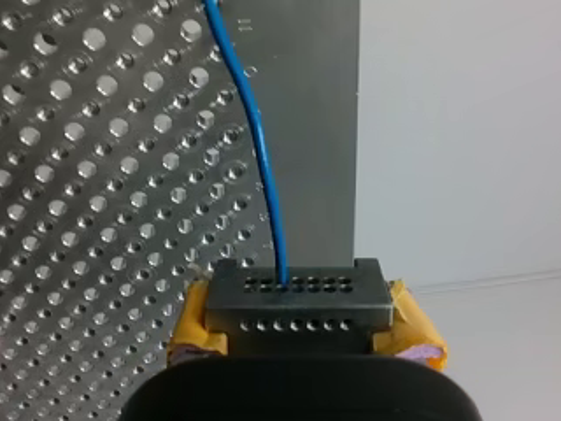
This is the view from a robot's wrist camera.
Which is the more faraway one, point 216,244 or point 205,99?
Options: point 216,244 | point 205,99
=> point 216,244
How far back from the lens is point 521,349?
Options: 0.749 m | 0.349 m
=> 0.749 m
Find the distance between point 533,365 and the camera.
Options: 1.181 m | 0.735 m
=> 0.735 m
